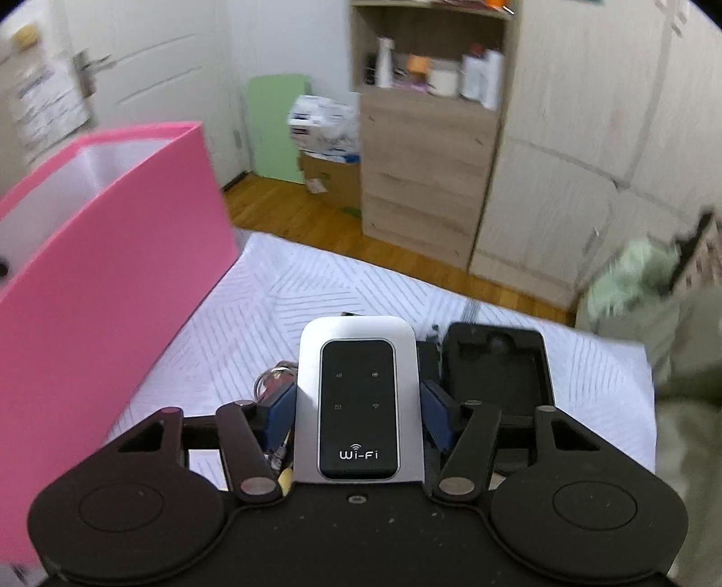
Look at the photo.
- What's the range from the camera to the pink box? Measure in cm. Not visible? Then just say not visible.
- about 13.9 centimetres
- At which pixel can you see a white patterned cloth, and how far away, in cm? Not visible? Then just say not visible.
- (x=293, y=294), 22.2 centimetres
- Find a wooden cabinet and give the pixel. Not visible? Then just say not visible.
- (x=420, y=181)
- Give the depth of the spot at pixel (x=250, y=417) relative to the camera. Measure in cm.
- about 9.3 centimetres
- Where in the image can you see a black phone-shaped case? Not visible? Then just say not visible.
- (x=497, y=366)
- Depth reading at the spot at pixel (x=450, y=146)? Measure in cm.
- about 92.2 centimetres
